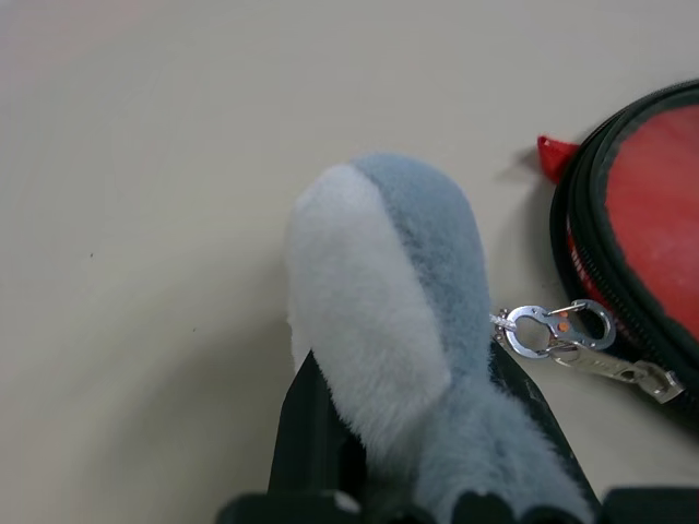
Query: More than 10 centimeters between the camera and the blue-grey plush charm at (404, 295)? Return a boolean.
Result: false
Query: Measure the straight-line distance from the blue-grey plush charm at (404, 295) to the small metal clip at (551, 328). (in cm) Round it. Use a full sentence.
Result: The distance separating the blue-grey plush charm at (404, 295) and the small metal clip at (551, 328) is roughly 10 centimeters.
Query: Pixel (505, 258) vs the small metal clip at (551, 328): is the first one farther from the camera? Return a boolean.
Result: true
Query: which is deeper pixel (649, 373) or pixel (292, 416)
Use a full sentence.
Result: As for pixel (649, 373) and pixel (292, 416), the farther away is pixel (649, 373).
Query: Identify whichever of pixel (584, 141) and pixel (323, 350) lies farther from the camera. Use a full sentence.
Result: Measured from the camera, the farther of pixel (584, 141) and pixel (323, 350) is pixel (584, 141).
Query: Pixel (692, 310) — depth? (in cm) Round it. Use a full sentence.
Result: In camera coordinates, pixel (692, 310) has a depth of 13 centimeters.
